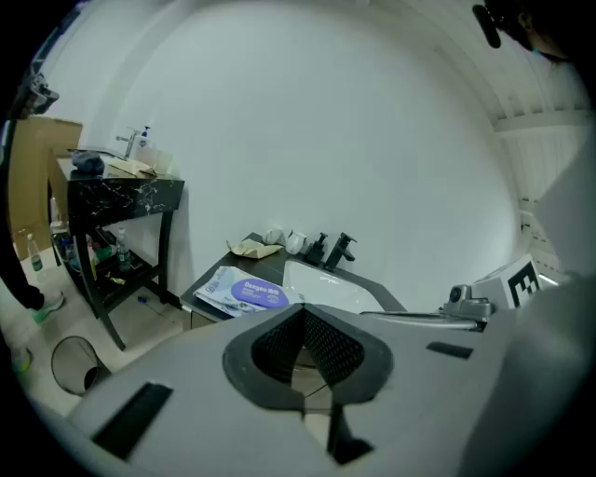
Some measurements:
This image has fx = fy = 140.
Q1. Along the viewing direction, how far away is the point at (397, 244)?
A1. Around 26.8in

Q2. Can you tell how far the point at (413, 157) is from the camera?
A2. Around 21.9in

Q3. What's the distance from my viewpoint to the point at (406, 136)?
A3. Around 20.7in

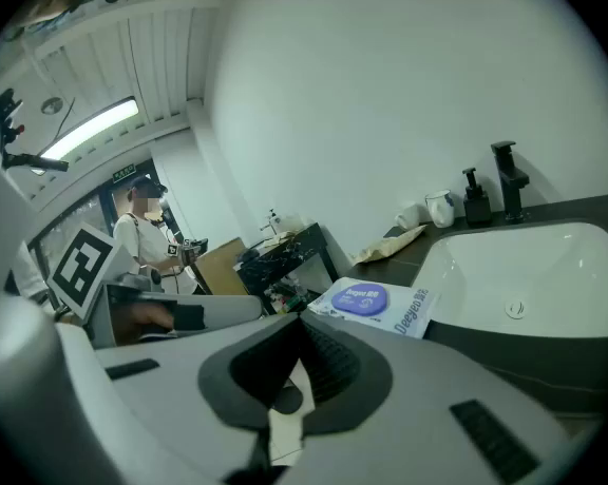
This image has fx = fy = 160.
Q4. Along the viewing direction, how far away is the point at (179, 146)?
A4. Around 65.0in

Q5. Can you tell how far the point at (319, 158) is from the camera?
A5. Around 27.2in

Q6. What's the distance from my viewpoint to the point at (388, 276)?
A6. Around 13.1in

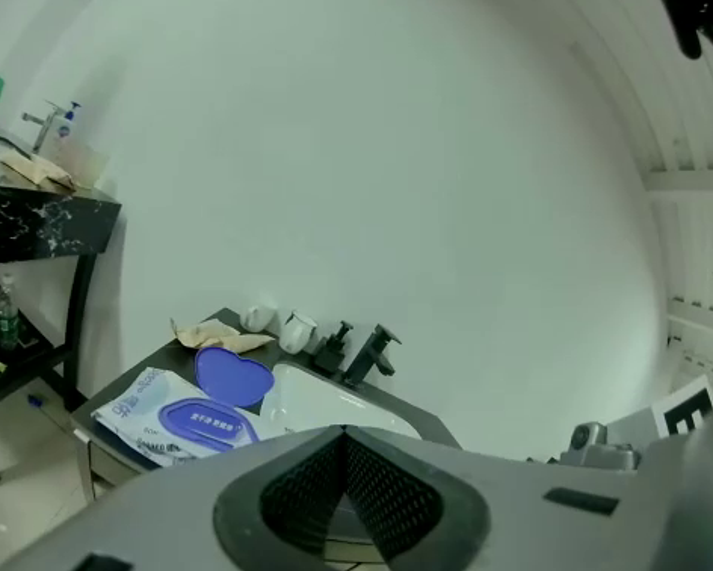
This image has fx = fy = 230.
Q7. Along the viewing direction, how far away is the point at (405, 268)?
A7. Around 24.8in

Q8. Can you tell how far the point at (268, 280) is from the camera?
A8. Around 22.3in

Q9. What's the distance from my viewpoint to the point at (493, 277)?
A9. Around 26.9in

